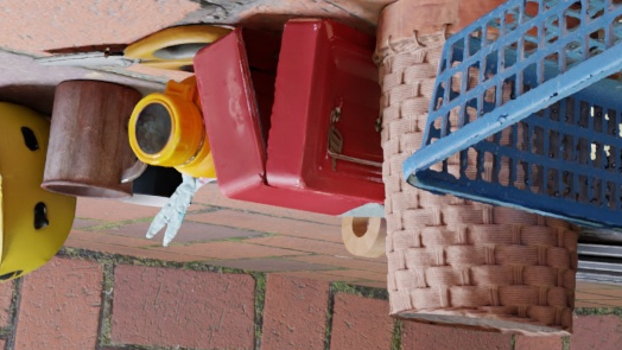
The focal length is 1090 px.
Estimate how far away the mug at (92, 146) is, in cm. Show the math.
Endpoints: (92, 80), (92, 196)
Actual size ~ 11.4 cm
Apparent size = 196 - 80 = 116 px
Distance = focal length * actual size / apparent size = 1090 * 11.4 / 116 = 107.1 cm
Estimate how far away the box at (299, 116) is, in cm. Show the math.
Endpoints: (293, 18), (293, 209)
Actual size ~ 14.5 cm
Apparent size = 209 - 18 = 191 px
Distance = focal length * actual size / apparent size = 1090 * 14.5 / 191 = 82.7 cm
